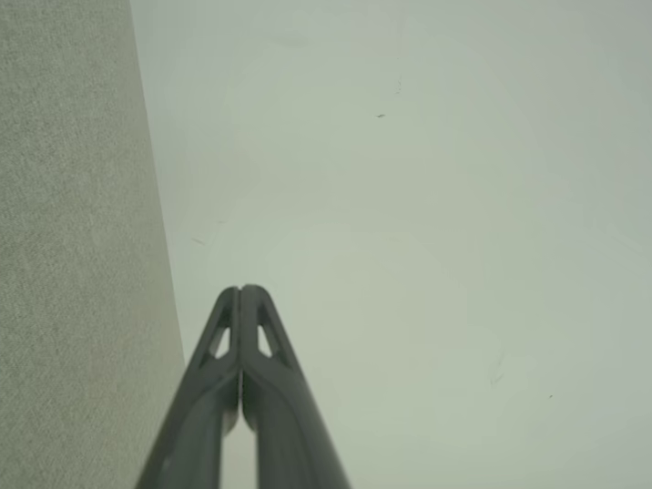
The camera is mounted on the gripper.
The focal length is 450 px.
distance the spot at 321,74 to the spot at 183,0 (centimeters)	16.7
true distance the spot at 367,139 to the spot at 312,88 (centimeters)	8.3
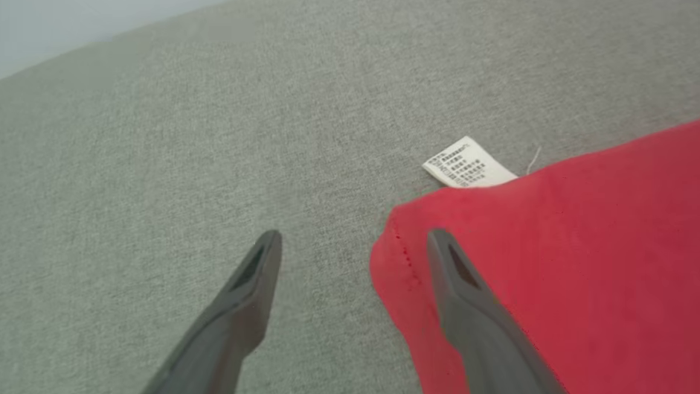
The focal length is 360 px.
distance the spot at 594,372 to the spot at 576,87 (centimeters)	13.1
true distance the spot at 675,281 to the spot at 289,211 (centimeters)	15.4
